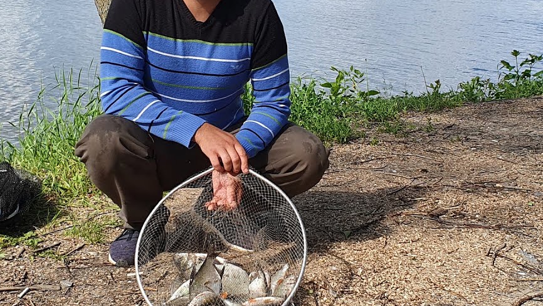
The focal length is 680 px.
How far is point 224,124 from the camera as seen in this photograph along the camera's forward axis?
3.00 metres

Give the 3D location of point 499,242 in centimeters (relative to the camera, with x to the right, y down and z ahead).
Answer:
(105, 41, 317)

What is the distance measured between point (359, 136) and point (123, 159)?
108 inches

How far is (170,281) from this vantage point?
2.86 meters

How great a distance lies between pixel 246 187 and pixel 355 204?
1.11 meters

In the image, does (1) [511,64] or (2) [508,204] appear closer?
(2) [508,204]

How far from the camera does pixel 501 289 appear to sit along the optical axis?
2.74 m

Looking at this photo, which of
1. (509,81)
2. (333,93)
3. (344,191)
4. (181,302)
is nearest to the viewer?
(181,302)

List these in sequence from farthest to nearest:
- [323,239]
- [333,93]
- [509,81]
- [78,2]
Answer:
[78,2] > [509,81] > [333,93] > [323,239]

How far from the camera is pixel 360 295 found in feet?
8.91

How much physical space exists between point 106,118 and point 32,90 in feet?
18.7

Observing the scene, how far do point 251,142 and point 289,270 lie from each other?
1.79ft

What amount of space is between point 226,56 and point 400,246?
1191 mm

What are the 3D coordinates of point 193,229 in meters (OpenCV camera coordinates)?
(-0.34, 0.33, 2.97)

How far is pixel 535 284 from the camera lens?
2.77 metres

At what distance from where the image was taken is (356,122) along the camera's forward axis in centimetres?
558

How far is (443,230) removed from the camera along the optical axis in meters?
3.33

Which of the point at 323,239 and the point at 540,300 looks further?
the point at 323,239

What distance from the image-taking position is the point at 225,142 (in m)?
2.52

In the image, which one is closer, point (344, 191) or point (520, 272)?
point (520, 272)

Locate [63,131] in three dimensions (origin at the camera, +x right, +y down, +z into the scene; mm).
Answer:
(-1459, -150, 4789)

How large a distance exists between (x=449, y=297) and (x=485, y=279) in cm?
24

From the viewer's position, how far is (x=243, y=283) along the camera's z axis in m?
2.65
